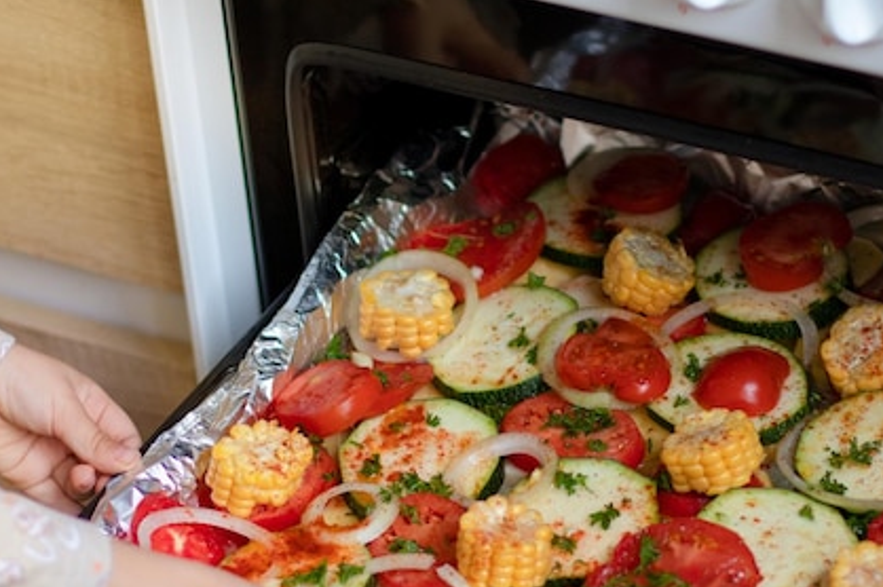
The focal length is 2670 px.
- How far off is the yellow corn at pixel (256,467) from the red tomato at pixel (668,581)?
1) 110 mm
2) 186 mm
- 2)
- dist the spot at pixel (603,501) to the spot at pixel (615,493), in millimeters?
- 8 mm
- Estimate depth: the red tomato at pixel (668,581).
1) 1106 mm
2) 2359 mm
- 1)
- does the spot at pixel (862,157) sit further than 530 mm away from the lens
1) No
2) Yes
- 2)
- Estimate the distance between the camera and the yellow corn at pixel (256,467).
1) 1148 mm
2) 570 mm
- 1)
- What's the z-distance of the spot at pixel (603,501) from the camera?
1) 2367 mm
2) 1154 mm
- 2)
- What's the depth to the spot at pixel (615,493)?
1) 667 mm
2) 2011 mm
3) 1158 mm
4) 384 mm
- 3)
